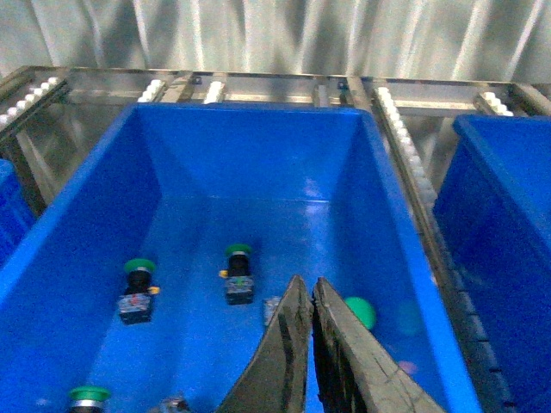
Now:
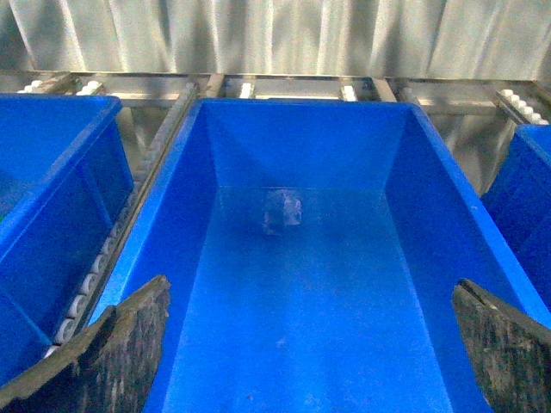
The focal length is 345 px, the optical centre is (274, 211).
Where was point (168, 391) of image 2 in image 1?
out of view
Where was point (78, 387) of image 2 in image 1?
on the gripper
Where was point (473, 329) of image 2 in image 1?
on the gripper
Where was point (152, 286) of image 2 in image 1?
on the gripper
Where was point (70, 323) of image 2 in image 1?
hidden
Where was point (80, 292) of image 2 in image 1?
hidden
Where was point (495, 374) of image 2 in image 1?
on the gripper
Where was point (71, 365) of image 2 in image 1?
on the gripper
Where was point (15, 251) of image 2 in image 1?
out of view
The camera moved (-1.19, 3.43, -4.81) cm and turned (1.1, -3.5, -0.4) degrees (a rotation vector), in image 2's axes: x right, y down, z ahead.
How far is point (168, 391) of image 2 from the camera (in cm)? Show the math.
In image 1: out of view, so can't triangulate
Depth by eye ~ 37.4 cm
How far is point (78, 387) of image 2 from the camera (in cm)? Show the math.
In image 1: it moves with the camera, so can't triangulate
Depth by eye ~ 6.3 cm
